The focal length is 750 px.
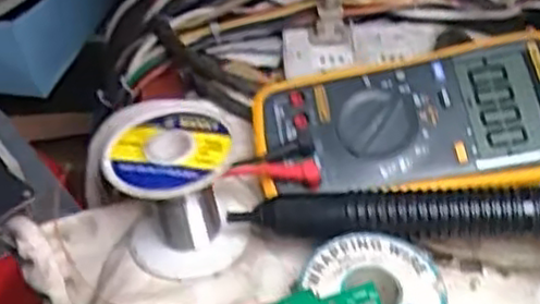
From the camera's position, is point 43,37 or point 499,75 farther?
point 43,37

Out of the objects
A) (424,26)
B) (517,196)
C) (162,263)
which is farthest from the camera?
(424,26)

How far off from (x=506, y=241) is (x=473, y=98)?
0.083m

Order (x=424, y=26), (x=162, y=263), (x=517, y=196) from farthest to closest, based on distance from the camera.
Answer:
(x=424, y=26)
(x=162, y=263)
(x=517, y=196)

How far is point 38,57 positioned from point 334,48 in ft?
1.202

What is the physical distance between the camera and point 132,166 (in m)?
0.366

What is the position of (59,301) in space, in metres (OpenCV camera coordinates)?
(-0.115, 0.082, 0.413)

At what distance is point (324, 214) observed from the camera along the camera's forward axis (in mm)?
381

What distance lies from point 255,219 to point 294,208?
0.022 meters

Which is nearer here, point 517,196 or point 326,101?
point 517,196

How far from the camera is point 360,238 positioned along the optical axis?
363 mm

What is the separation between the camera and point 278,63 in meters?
0.543

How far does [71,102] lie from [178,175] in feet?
1.802

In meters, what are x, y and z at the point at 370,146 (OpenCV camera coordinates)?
(0.055, -0.003, 0.404)

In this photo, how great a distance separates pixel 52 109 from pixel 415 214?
60.3cm

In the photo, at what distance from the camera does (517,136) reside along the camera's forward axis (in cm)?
40.4

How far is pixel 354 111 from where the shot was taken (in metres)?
0.413

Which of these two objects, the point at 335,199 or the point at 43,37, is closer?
the point at 335,199

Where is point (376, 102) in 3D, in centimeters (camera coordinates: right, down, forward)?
(5.9, -2.7, 41.4)

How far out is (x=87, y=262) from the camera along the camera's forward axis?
0.414 m

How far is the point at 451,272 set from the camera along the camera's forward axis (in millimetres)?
388

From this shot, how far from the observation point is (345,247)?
36.0 centimetres

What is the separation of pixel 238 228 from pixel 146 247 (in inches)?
2.00
